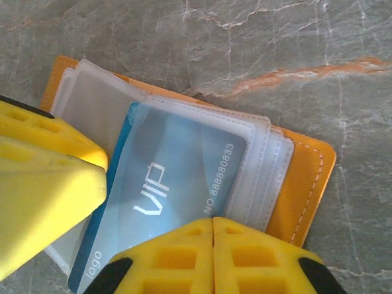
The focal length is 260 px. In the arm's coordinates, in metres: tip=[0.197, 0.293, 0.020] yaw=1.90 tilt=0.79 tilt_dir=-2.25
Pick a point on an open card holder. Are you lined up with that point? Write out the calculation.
Open card holder: pixel (308, 175)
Where the gripper would land if lowered vertically: (224, 227)
Gap right in the image ≈ 0.033 m
Gap up in the image ≈ 0.018 m
Image right, in the arm's axes = (cos(yaw), sin(yaw)) = (cos(1.90), sin(1.90)) = (-0.323, 0.946)
Image up, in the arm's axes = (-sin(yaw), cos(yaw)) = (-0.946, -0.323)
Move = gap right × image right + gap up × image up = 0.033 × (-0.323, 0.946) + 0.018 × (-0.946, -0.323) = (-0.028, 0.025) m
Goal = tip + move = (0.197, 0.293) + (-0.028, 0.025) = (0.169, 0.318) m
Distance to move = √((-0.028)² + 0.025²) = 0.038 m
Lined up (within 0.02 m)? 0.038 ≥ 0.02, so no
